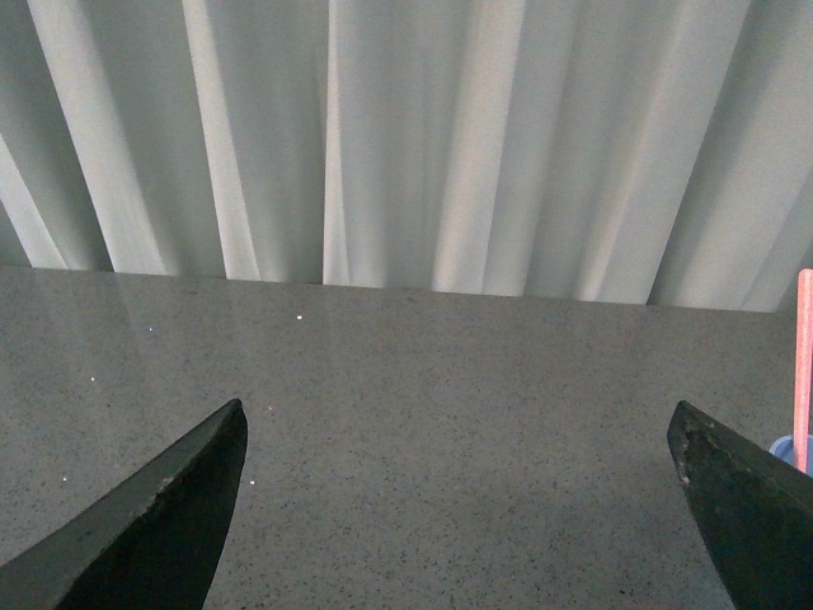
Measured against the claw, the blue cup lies right.
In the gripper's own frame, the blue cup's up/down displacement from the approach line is 0.187 metres down.
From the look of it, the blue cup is 0.351 metres from the camera.
